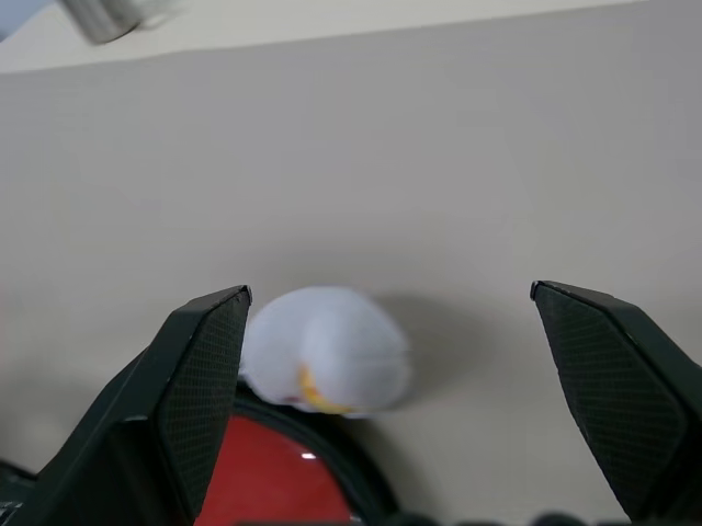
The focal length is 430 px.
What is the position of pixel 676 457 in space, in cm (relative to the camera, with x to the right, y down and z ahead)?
(4.7, 2.8, 6.1)

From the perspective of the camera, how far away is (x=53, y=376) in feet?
0.806

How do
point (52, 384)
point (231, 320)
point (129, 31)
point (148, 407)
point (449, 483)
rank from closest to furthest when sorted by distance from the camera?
point (148, 407), point (231, 320), point (449, 483), point (52, 384), point (129, 31)

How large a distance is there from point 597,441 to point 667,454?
1.8 cm

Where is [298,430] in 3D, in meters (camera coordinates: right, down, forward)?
(-0.019, 0.068, 0.176)

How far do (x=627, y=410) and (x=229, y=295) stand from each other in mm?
78

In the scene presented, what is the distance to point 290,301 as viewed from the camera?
7.07 inches

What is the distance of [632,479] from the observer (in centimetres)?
6.9

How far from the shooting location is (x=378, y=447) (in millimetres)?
183

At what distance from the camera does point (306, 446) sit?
17.5cm

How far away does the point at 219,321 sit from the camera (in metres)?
0.085

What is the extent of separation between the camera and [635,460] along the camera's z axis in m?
0.068

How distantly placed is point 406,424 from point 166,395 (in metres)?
0.141

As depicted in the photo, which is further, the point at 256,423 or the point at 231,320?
the point at 256,423

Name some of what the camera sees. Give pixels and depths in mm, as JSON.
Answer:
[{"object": "pendant", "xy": [324, 351], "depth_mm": 161}]

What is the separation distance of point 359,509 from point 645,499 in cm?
11.9

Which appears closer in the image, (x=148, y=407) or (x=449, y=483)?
(x=148, y=407)

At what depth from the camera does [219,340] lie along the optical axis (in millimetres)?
84
